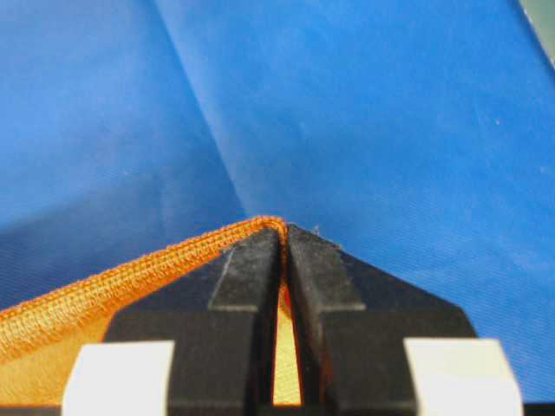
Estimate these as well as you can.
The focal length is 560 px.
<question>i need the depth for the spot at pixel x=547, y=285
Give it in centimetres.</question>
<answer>Somewhere near 25.2 cm.</answer>
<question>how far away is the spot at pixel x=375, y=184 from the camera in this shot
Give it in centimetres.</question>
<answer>Somewhere near 25.8 cm.</answer>
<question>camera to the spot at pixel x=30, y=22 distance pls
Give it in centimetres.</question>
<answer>It's roughly 26.4 cm from the lens.</answer>
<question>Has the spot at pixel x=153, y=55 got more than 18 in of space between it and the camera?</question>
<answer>no</answer>
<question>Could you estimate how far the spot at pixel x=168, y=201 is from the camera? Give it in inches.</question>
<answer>Estimated at 9.7 in.</answer>
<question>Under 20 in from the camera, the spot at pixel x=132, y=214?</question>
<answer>yes</answer>
